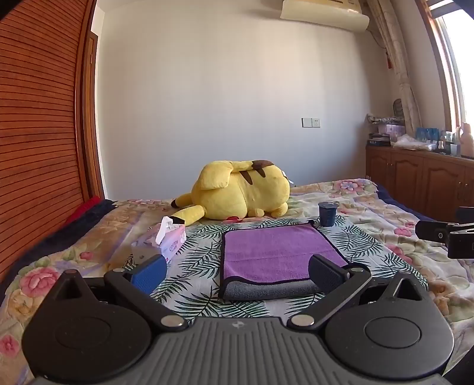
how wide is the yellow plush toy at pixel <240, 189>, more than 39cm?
No
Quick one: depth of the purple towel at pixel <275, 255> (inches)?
Depth: 19.9in.
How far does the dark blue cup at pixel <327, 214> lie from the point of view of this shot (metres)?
Approximately 0.645m.
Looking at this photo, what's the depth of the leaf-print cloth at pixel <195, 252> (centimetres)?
55.0cm or so.
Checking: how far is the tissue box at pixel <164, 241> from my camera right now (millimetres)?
The camera is 492mm from the tissue box at pixel <164, 241>.
